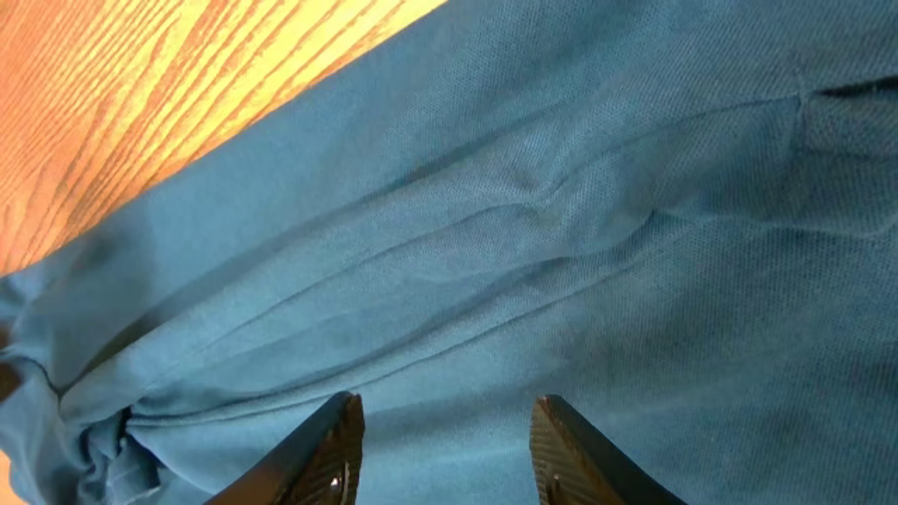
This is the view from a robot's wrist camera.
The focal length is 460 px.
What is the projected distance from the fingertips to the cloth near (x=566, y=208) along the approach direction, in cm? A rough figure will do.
7

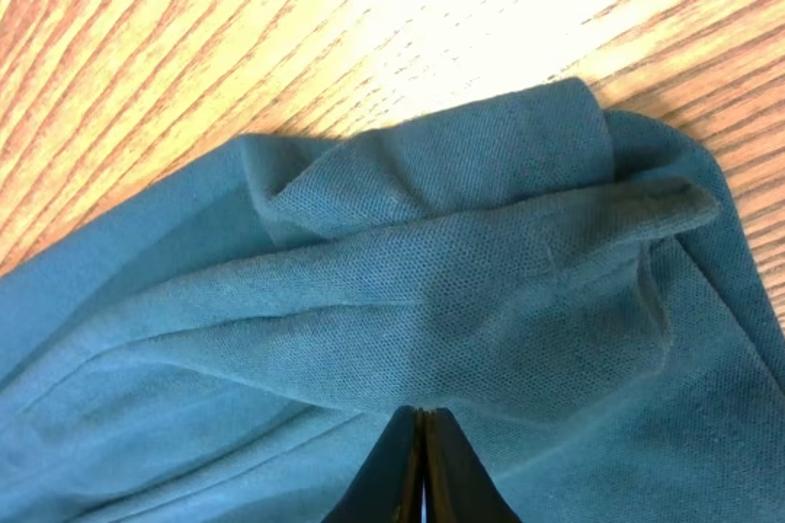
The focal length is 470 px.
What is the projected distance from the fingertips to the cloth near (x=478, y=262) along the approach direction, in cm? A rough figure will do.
4

